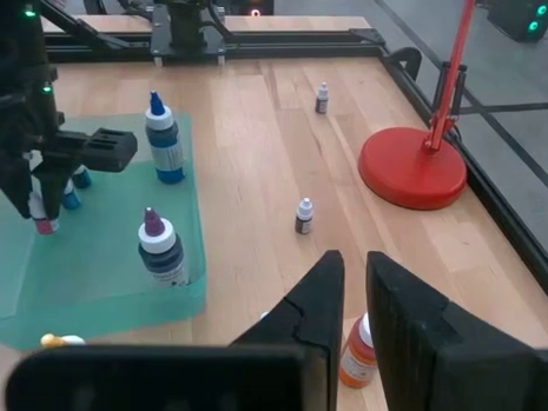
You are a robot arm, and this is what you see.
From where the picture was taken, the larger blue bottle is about 42.2 centimeters away.
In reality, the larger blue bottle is 3.3 centimeters wide.
